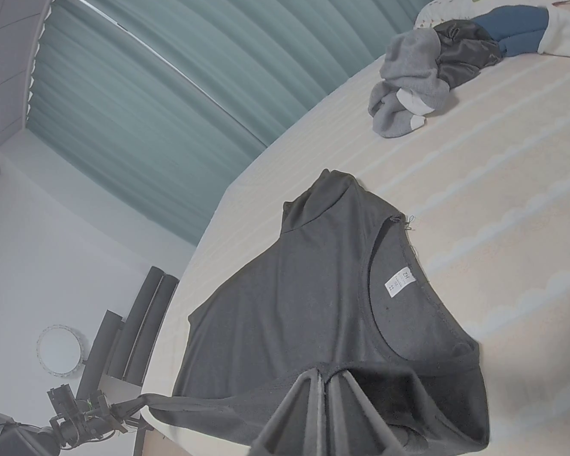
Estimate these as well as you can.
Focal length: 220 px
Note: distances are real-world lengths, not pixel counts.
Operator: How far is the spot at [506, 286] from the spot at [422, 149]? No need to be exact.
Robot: 10 inches.
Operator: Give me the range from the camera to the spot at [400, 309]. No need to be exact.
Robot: 7 inches.
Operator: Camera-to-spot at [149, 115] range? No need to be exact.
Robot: 66 inches.
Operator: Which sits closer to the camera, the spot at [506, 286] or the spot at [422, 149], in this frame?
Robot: The spot at [506, 286].
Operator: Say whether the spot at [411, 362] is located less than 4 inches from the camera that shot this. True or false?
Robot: False.
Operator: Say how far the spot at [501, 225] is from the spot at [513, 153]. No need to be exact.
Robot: 4 inches.
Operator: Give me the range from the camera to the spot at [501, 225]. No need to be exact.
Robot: 6 inches.
